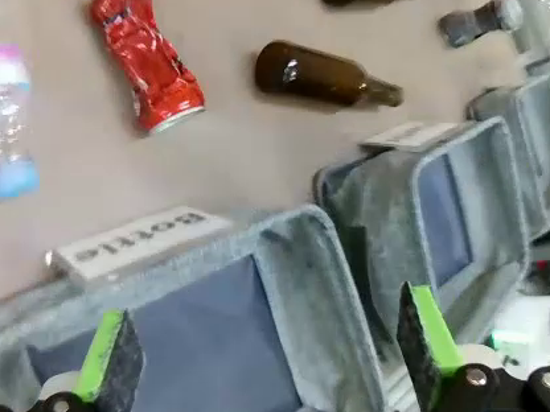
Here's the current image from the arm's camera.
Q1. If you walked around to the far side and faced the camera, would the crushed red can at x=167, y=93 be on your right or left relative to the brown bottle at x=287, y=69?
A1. right

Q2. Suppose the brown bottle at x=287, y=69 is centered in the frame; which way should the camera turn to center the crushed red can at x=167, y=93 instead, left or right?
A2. left

